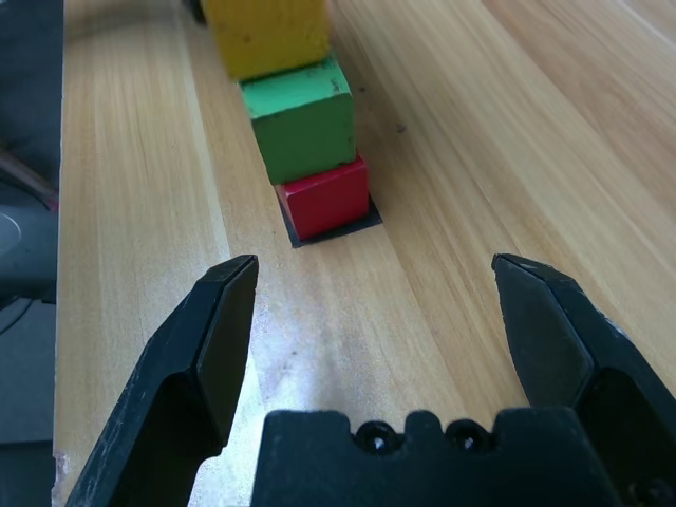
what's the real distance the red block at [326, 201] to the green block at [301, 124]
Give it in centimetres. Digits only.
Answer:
4.4
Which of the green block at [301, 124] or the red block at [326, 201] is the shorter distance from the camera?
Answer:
green block
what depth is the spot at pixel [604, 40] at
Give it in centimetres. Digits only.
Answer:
27.4
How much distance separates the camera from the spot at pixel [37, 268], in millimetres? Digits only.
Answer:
402
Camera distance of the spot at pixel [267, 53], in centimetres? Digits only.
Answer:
15.1
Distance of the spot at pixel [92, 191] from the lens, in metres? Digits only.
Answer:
0.239
